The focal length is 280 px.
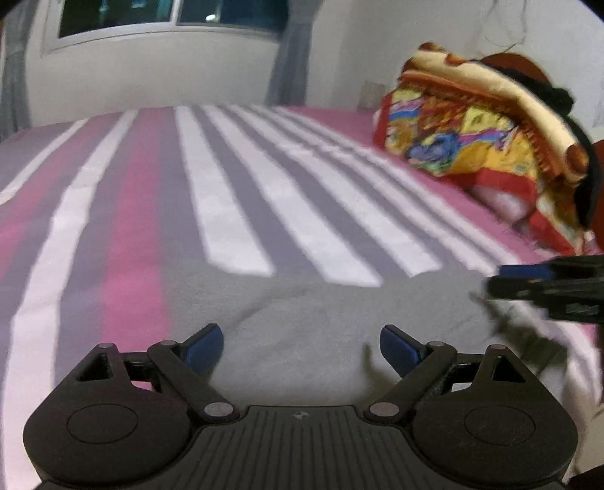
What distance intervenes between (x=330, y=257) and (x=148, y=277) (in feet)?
0.592

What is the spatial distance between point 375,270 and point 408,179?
367 mm

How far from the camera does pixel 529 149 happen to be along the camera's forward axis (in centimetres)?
44.4

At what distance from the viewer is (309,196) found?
0.397m

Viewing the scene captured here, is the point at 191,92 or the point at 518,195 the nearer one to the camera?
the point at 518,195

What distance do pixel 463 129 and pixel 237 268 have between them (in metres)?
0.660

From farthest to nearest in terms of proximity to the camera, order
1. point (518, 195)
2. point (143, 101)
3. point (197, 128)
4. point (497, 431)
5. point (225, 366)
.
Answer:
point (143, 101), point (197, 128), point (518, 195), point (225, 366), point (497, 431)

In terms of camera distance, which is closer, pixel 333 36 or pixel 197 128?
pixel 197 128

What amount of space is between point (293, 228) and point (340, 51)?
6.580ft

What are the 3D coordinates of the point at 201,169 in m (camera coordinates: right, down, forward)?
(-0.165, -0.152, 0.419)

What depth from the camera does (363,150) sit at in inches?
26.31

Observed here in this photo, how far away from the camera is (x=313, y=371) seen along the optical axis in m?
0.171

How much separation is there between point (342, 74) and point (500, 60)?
1.265 metres

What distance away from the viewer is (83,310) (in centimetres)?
17.9

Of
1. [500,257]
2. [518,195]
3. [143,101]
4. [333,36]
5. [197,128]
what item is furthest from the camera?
[333,36]

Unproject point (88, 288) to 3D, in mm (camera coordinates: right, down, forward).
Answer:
(-191, 23, 198)

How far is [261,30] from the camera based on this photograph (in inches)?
52.12

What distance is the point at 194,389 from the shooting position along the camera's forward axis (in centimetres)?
6.9

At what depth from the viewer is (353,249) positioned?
0.314m

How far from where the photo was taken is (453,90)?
1.876 ft

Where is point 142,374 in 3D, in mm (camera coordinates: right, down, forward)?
(-57, 40, 83)

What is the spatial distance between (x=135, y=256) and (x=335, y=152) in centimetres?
49.5

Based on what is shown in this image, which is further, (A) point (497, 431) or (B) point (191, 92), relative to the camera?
(B) point (191, 92)
